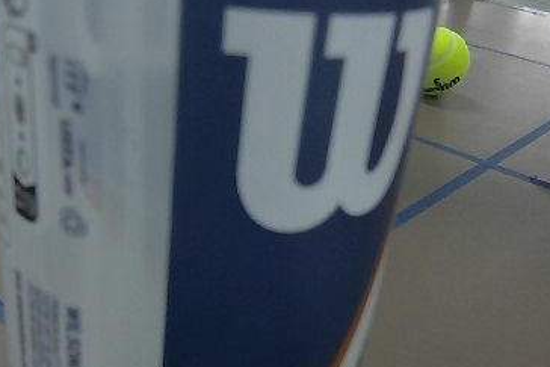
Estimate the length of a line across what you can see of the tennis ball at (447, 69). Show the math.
Physical span ≈ 6.1 cm
Opposite edges: (442, 93), (456, 32)
Apparent span = √((456 − 442)² + (93 − 32)²) = 63 px
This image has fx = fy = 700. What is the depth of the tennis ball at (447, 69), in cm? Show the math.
Depth = focal length × physical span / apparent span = 700 × 6.1 / 63 = 67.8 cm
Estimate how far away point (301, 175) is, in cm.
9.8
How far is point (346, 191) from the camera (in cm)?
10.4
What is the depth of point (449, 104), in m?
0.71
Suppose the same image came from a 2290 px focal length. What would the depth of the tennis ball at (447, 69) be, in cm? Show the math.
Depth = focal length × physical span / apparent span = 2290 × 6.1 / 63 = 221.7 cm
